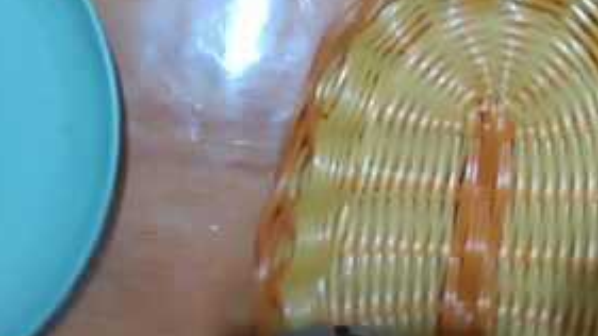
Going straight from the surface at (130, 198) to the wicker basket located at (516, 149) covers 13.6 centimeters.
Going straight from the surface at (460, 260) to the surface at (207, 62) covers 11.3 centimeters.
Going straight from the surface at (535, 5) to the surface at (288, 69) covers 8.6 centimeters.
Going straight from the surface at (252, 196) to the surface at (367, 66) covers 6.3 centimeters.
Seen from the camera, the wicker basket located at (516, 149) lies at a depth of 34.7 centimeters.
The surface at (460, 260) is at a depth of 34.6 centimeters.
In this image, the depth of the surface at (367, 66) is roughly 33.3 centimeters.
